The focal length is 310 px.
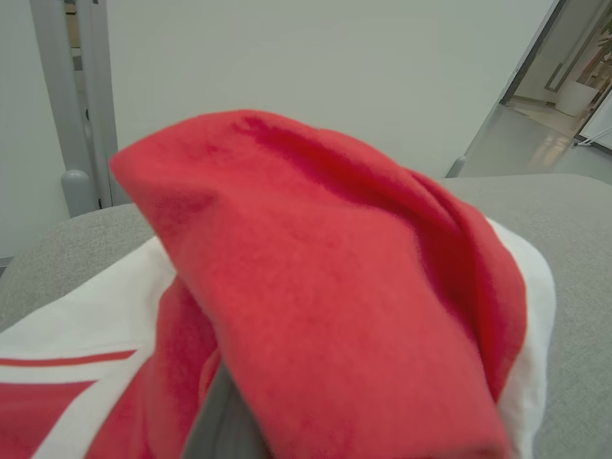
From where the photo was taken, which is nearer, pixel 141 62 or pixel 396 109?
pixel 141 62

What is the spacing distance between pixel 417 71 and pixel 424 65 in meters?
0.02

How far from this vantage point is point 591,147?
2.81 metres

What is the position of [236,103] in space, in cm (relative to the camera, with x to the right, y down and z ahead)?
(-11.3, -20.8, 50.5)

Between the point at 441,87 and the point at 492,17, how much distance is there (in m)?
0.16

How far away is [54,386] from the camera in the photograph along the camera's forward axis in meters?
0.09

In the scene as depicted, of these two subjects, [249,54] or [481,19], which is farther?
[481,19]

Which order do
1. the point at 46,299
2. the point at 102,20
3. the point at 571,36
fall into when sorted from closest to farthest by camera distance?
the point at 46,299 → the point at 102,20 → the point at 571,36

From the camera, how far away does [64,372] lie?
0.09m

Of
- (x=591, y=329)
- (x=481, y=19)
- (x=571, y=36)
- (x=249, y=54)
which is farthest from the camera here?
(x=571, y=36)

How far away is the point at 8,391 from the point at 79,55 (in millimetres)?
436

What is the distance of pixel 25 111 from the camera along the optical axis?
367 mm

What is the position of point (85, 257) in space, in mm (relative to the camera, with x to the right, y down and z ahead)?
(-148, 19, 196)

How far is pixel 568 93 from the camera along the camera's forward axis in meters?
3.56

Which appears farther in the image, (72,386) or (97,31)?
(97,31)

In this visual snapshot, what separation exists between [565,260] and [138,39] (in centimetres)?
55.4

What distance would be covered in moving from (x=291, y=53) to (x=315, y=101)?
0.10m

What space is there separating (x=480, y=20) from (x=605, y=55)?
392.9 cm

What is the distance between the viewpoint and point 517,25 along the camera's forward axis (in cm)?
70.6

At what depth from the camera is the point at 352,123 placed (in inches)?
25.91

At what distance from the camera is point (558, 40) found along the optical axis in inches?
117.53

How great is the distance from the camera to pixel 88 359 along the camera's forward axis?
0.10 m

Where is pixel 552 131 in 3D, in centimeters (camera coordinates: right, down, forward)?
(225.4, -90.3, 296.6)
